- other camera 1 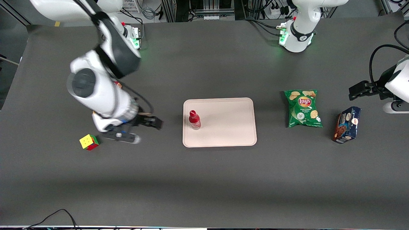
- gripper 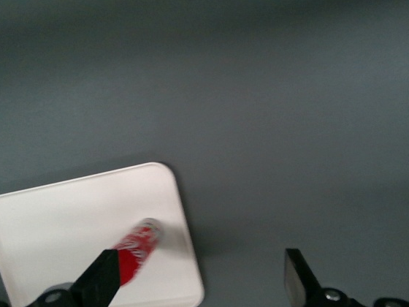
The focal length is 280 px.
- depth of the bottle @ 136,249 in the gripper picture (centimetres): 39
